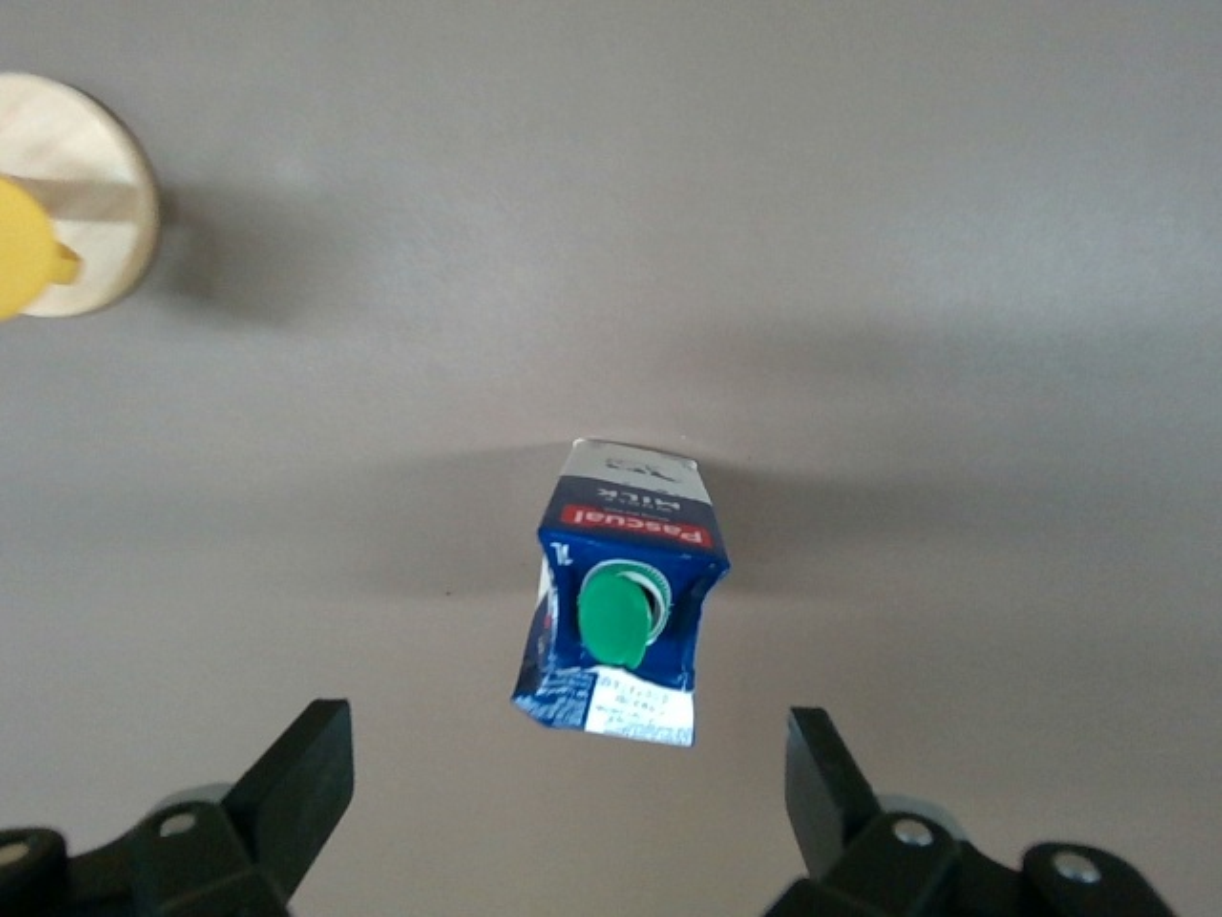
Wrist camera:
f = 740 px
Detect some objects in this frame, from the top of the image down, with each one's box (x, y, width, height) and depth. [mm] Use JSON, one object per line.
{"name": "round wooden board", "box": [0, 73, 160, 244], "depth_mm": 403}
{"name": "yellow cup", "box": [0, 178, 80, 143], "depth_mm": 311}
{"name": "blue milk carton", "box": [514, 439, 215, 308], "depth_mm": 270}

